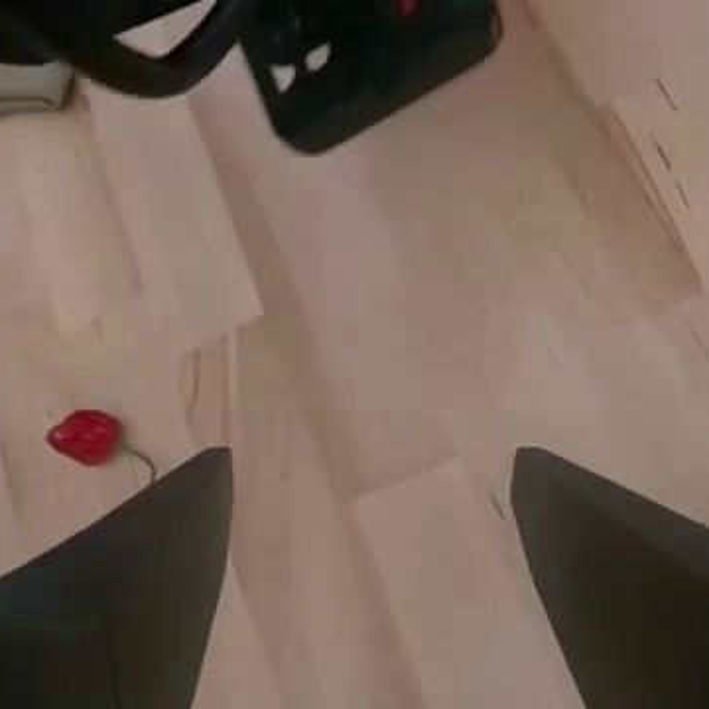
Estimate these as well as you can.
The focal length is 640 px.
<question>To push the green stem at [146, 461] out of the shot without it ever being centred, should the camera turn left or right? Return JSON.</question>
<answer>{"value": "right"}</answer>
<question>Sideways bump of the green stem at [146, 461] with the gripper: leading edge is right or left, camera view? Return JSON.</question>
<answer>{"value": "left"}</answer>
